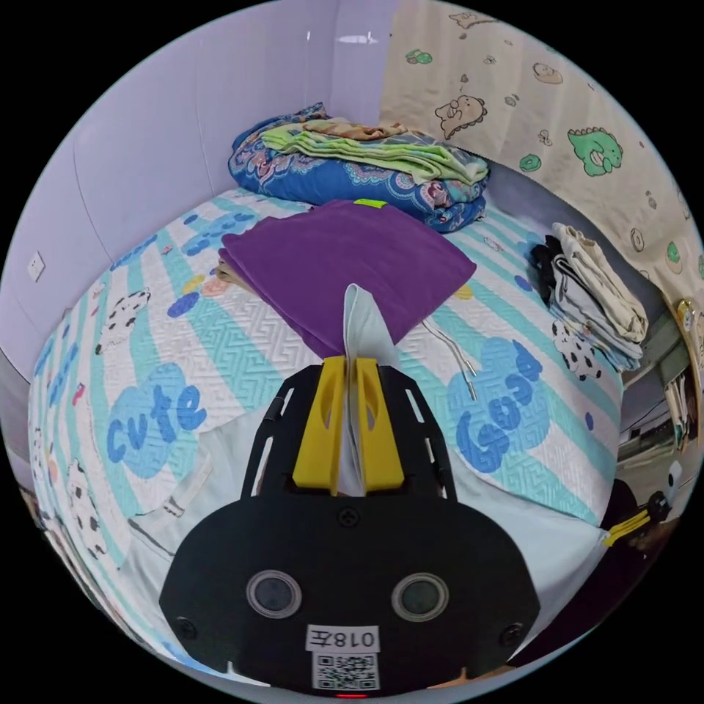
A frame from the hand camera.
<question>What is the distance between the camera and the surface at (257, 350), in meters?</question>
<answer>About 0.253 meters from the camera.</answer>
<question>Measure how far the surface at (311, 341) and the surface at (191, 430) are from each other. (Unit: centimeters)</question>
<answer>I get 19.1 centimeters.</answer>
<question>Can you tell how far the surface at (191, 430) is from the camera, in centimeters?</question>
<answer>I'd say 19.6 centimeters.</answer>
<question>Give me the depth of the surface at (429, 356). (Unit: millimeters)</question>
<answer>The surface at (429, 356) sits about 277 millimeters away.</answer>
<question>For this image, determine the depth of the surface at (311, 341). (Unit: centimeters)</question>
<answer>25.3 centimeters from the camera.</answer>
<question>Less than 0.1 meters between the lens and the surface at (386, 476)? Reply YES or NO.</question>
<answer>YES</answer>
